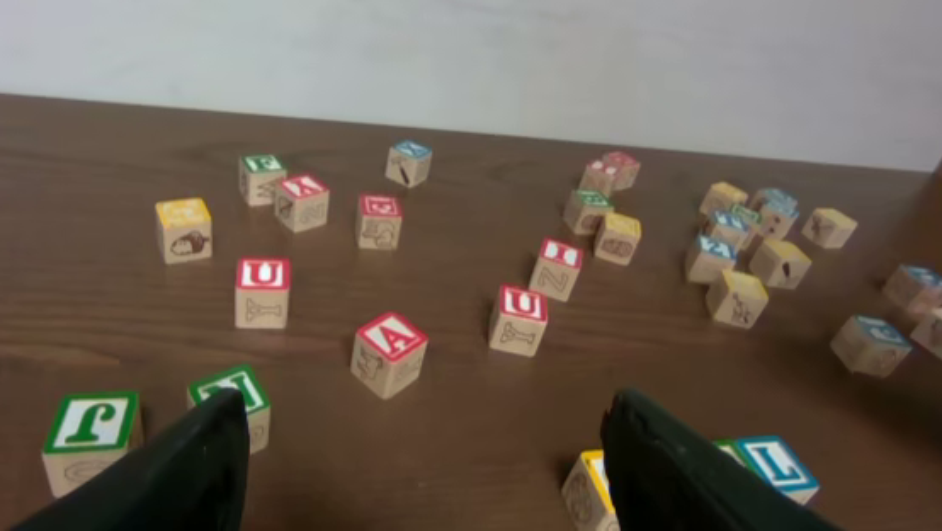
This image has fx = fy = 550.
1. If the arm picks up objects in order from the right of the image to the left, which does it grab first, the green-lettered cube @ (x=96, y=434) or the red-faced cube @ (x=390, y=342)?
the red-faced cube
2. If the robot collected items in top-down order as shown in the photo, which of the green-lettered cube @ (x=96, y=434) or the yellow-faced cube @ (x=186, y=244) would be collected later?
the green-lettered cube
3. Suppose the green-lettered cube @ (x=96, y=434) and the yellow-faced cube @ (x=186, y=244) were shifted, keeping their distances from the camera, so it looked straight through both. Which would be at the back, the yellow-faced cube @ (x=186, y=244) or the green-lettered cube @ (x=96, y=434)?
the yellow-faced cube
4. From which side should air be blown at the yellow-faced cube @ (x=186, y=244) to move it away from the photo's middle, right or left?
right
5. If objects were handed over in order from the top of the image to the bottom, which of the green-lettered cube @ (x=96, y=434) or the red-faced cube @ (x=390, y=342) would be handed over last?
the green-lettered cube
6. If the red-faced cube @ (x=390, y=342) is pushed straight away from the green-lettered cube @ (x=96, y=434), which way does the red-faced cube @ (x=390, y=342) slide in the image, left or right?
right
